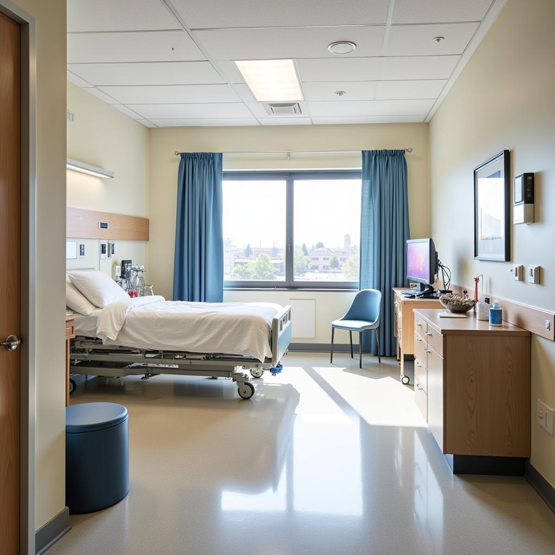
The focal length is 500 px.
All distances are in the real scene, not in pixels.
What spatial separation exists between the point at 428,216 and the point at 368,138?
1.24 meters

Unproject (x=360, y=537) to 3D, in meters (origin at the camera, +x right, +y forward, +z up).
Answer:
(0.38, 2.26, -1.18)

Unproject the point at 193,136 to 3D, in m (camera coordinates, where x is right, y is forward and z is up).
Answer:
(-1.09, 6.48, 1.83)

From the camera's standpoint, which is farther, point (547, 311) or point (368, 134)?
point (368, 134)

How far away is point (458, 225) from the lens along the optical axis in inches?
182

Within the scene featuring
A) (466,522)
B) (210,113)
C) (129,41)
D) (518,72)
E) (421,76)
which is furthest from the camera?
(210,113)

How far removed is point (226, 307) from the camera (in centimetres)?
495

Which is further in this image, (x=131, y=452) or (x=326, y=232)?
(x=326, y=232)

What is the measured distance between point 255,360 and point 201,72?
8.57 feet

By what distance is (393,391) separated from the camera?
4.63m

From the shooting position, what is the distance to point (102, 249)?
5320mm

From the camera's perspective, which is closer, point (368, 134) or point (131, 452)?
point (131, 452)

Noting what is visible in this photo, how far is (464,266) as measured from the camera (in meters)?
4.36

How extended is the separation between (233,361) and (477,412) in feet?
6.99

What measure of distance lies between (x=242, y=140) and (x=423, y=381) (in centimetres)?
408

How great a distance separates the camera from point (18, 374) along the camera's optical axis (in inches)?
79.5

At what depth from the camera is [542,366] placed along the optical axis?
8.61 feet

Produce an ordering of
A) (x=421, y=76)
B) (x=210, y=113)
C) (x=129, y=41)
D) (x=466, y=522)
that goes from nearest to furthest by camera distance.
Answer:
(x=466, y=522) → (x=129, y=41) → (x=421, y=76) → (x=210, y=113)

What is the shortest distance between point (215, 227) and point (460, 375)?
417cm

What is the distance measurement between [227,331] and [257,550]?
2.22m

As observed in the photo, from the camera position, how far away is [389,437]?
3508 millimetres

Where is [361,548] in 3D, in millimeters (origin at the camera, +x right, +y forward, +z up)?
(368, 2170, -1185)

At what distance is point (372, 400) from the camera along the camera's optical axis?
14.2 ft
